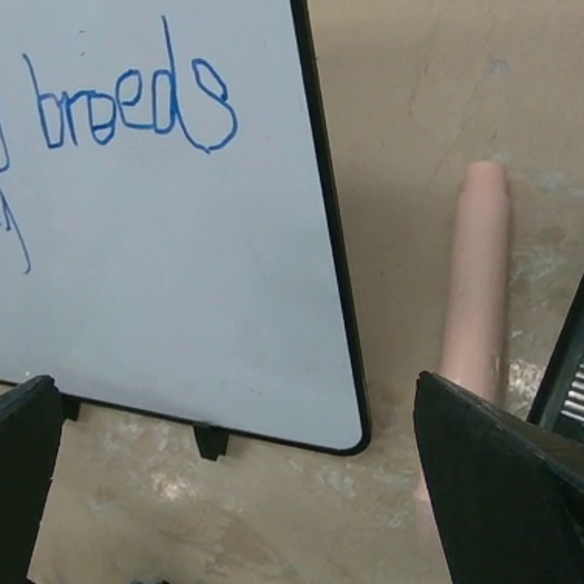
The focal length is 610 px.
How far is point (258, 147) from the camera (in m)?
0.279
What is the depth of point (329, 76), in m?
0.468
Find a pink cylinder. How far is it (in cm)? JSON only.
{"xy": [476, 274], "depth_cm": 35.3}
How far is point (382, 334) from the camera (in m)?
0.404
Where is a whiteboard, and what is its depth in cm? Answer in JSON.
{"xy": [121, 243], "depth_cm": 36.0}
